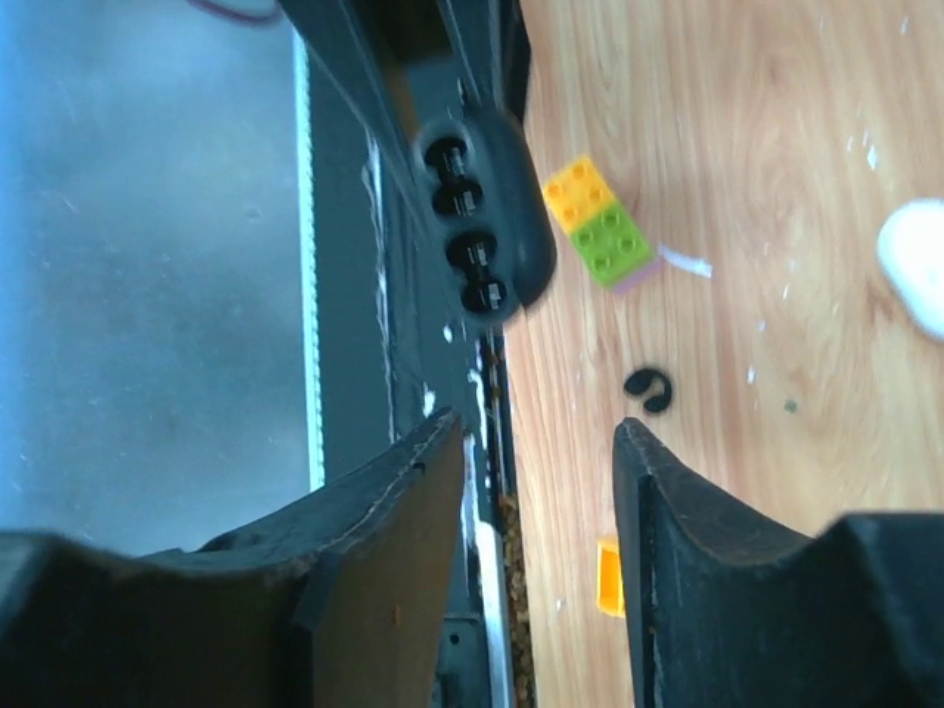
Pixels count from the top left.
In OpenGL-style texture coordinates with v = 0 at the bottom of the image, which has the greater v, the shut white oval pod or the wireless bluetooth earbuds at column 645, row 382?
the shut white oval pod
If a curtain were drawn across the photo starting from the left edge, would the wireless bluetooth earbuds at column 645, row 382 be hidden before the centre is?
no
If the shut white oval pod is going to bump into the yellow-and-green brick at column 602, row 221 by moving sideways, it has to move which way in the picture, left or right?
left
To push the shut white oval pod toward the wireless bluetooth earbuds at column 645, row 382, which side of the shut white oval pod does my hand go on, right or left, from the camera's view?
right
